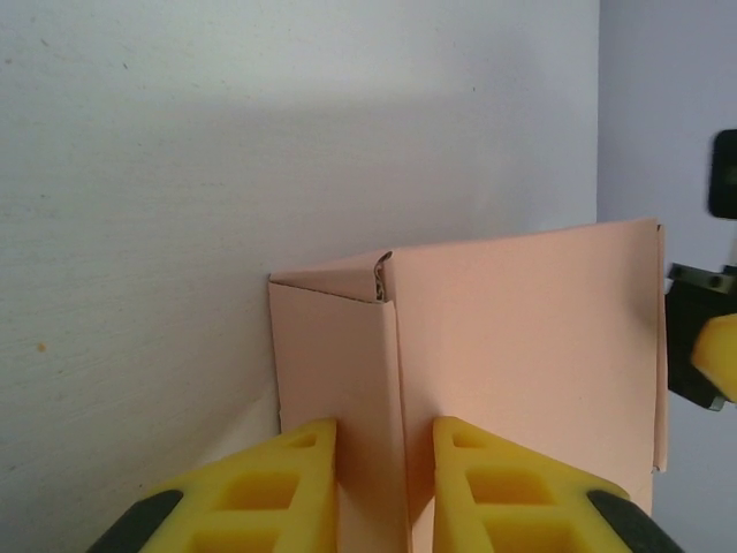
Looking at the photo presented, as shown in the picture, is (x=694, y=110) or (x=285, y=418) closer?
(x=285, y=418)

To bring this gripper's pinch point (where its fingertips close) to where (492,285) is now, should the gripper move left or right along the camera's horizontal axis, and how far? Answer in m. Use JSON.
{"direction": "right", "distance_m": 0.026}

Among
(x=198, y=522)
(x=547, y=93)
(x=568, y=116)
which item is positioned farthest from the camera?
(x=568, y=116)

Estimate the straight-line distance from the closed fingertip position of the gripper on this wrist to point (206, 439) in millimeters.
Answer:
36

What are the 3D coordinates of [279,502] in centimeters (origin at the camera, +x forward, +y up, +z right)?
(7.2, -3.6, -1.4)

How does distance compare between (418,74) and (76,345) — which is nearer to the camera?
(76,345)

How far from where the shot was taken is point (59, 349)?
71 mm

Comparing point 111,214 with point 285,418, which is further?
point 285,418

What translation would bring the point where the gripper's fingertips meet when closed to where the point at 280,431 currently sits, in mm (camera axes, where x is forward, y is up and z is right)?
(21, -5, -23)

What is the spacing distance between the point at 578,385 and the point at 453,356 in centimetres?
6.4

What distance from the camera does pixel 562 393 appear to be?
4.98 inches

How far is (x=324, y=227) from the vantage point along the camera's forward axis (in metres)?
0.126

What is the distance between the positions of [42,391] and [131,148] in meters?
0.043

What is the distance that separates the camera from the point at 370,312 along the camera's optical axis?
7.9 centimetres

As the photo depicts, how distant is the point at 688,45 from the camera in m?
0.594

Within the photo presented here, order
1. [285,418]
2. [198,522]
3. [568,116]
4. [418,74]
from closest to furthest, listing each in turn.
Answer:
[198,522] → [285,418] → [418,74] → [568,116]

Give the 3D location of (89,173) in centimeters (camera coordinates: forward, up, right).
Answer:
(7.4, 1.7, -4.5)

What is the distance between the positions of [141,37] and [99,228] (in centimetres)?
3.5

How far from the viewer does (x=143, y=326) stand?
83mm

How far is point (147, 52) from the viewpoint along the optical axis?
81 mm

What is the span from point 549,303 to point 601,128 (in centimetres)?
66.2

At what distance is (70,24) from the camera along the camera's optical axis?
0.071m

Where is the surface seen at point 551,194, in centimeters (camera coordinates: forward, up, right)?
(38.2, 7.0, 15.8)

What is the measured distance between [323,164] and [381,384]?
0.069 m

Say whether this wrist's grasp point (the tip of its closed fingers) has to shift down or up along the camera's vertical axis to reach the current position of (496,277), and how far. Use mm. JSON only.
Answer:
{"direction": "up", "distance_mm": 34}

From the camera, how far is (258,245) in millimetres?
106

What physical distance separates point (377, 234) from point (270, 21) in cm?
6.9
